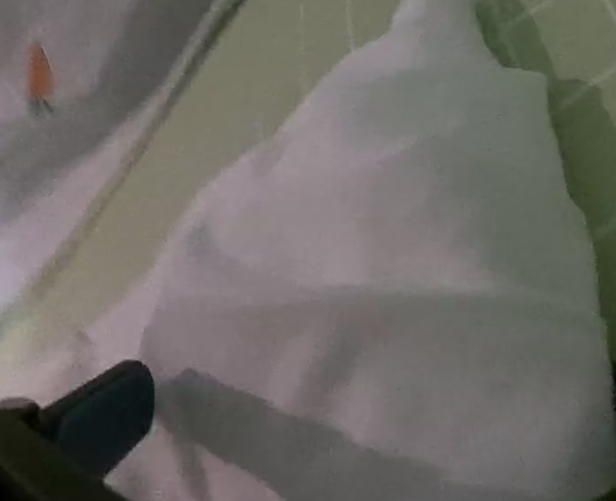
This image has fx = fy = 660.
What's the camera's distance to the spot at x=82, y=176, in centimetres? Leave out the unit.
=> 62.1
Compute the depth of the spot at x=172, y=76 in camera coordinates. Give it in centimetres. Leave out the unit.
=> 51.9
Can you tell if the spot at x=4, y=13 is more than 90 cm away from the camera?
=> No.
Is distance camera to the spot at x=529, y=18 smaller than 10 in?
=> Yes.
